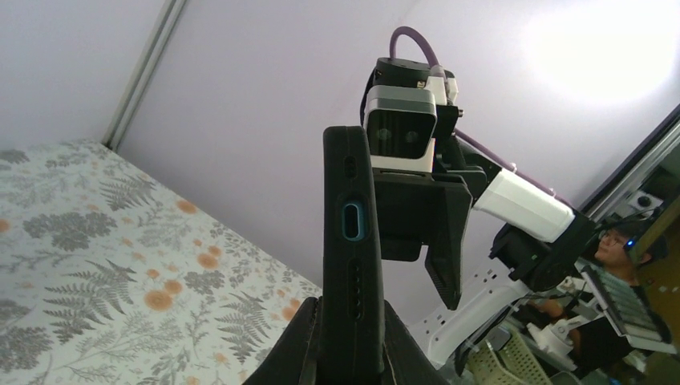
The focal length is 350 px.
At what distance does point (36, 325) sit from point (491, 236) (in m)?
0.833

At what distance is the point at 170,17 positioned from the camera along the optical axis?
2.447 feet

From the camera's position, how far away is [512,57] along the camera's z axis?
0.718m

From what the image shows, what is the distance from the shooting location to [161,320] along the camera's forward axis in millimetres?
509

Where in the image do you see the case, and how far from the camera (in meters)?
(351,241), 0.074 meters

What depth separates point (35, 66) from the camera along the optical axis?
564 millimetres

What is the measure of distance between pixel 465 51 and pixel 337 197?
75.5cm

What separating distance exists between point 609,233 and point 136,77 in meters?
1.141

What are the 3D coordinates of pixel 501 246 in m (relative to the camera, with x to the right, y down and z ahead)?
(0.240, 0.083, 0.518)

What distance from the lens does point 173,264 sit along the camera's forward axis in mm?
615

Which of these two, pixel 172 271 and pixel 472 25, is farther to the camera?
pixel 472 25

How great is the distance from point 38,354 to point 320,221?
1.842 ft

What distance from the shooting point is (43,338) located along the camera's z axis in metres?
0.400

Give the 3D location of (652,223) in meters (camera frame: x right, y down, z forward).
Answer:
(0.674, 0.069, 0.745)

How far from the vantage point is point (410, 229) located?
0.262 m

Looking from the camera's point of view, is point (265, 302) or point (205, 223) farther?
point (205, 223)

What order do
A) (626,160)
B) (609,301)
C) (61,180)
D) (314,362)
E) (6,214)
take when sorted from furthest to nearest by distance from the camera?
(626,160) → (609,301) → (61,180) → (6,214) → (314,362)

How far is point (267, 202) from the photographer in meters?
0.853
